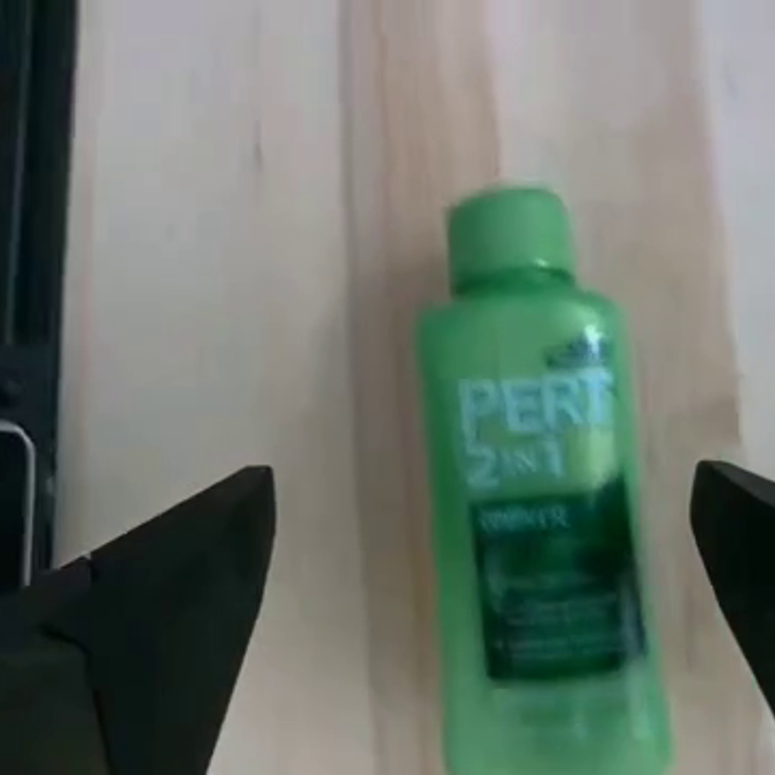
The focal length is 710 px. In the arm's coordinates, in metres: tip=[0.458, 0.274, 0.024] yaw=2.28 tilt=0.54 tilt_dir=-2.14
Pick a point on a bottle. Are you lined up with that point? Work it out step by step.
Bottle: at (554, 702)
Spot straight below the gripper: (500, 504)
Offset right in the picture ~ 0.007 m
Offset up in the picture ~ -0.029 m
Picture right, in the arm's axes = (cos(yaw), sin(yaw)) = (cos(2.28), sin(2.28)) = (-0.651, 0.759)
Picture up, in the arm's axes = (-sin(yaw), cos(yaw)) = (-0.759, -0.651)
Move = offset right * picture right + offset up * picture up = 0.007 * (-0.651, 0.759) + (-0.029) * (-0.759, -0.651) = (0.017, 0.024) m
Target = tip + move = (0.458, 0.274) + (0.017, 0.024) = (0.475, 0.298) m
Distance to move = sqrt(0.017**2 + 0.024**2) = 0.029 m
Lined up (within 0.02 m)? 0.029 >= 0.02, so no
